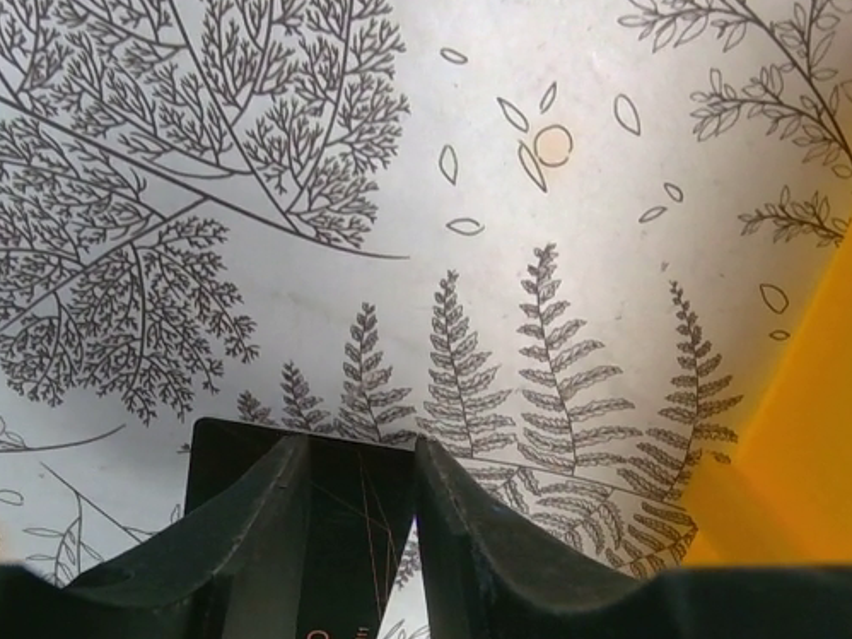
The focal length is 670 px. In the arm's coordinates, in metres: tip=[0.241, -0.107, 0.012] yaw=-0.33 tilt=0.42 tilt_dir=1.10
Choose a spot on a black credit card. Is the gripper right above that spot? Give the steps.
Black credit card: at (340, 547)
Going straight down, the gripper lands at: (359, 447)
Gap right in the picture ≈ -0.004 m
Gap up in the picture ≈ -0.029 m
Picture right, in the arm's axes = (cos(yaw), sin(yaw)) = (cos(-0.33), sin(-0.33)) = (0.946, -0.324)
Picture up, in the arm's axes = (-sin(yaw), cos(yaw)) = (0.324, 0.946)
Move = gap right × picture right + gap up × picture up = -0.004 × (0.946, -0.324) + (-0.029) × (0.324, 0.946) = (-0.013, -0.026) m
New position = tip + move = (0.241, -0.107) + (-0.013, -0.026) = (0.228, -0.133) m
Distance to move = √((-0.013)² + (-0.026)²) = 0.029 m
Lined up (within 0.02 m)? 0.029 ≥ 0.02, so no
